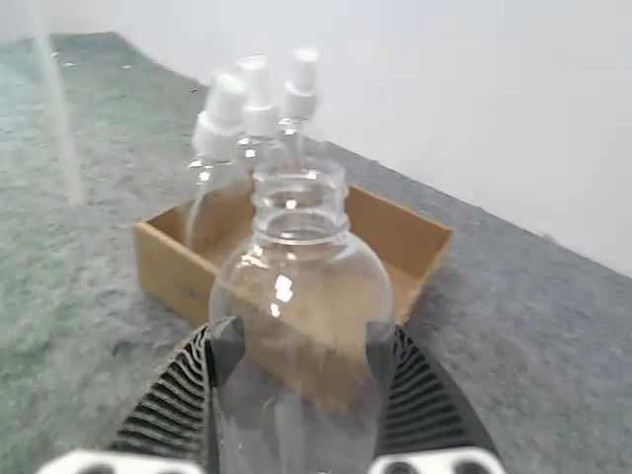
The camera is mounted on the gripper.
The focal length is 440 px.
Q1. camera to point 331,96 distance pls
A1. 578 mm.

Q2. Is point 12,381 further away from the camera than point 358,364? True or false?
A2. True.

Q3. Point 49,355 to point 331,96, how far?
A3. 436 mm.

